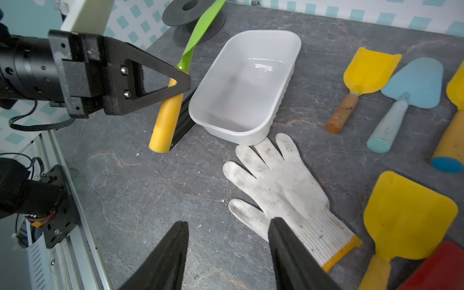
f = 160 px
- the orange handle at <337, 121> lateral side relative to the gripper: right
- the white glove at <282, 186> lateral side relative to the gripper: right
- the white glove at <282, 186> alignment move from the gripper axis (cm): right: 8.7, down: 9.4
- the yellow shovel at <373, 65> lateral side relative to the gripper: right
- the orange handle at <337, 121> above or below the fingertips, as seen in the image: above
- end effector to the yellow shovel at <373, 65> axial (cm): 27.0
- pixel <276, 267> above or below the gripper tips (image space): below
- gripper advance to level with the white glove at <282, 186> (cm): 14.4
